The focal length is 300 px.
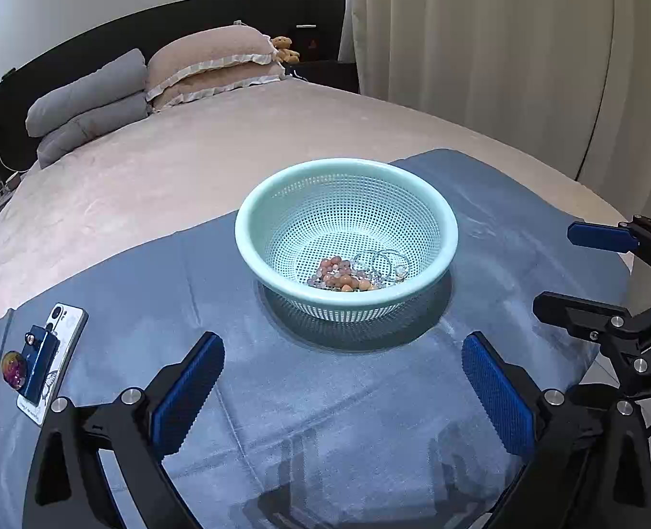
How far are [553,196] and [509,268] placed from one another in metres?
0.273

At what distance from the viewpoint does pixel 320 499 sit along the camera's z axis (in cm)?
15.8

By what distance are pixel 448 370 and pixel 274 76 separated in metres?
1.438

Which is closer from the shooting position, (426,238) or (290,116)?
(426,238)

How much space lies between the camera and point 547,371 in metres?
0.208

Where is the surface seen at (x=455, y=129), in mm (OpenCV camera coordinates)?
(342, -357, 671)

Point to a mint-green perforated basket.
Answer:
(255, 246)

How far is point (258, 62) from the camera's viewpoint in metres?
1.129

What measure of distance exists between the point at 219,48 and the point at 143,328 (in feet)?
4.382

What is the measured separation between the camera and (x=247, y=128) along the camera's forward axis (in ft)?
2.236

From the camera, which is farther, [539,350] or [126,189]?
[126,189]

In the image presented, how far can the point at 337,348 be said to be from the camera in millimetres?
251

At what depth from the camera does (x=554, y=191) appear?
43.6 centimetres

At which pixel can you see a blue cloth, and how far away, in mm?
[342,399], 215 mm

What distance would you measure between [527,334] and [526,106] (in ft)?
3.424

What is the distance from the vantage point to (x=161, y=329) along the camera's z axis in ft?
0.863

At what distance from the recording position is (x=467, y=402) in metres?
0.203

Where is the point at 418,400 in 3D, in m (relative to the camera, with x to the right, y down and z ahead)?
(0.072, 0.109, 0.211)

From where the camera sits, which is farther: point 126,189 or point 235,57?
point 235,57

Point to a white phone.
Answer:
[61, 337]
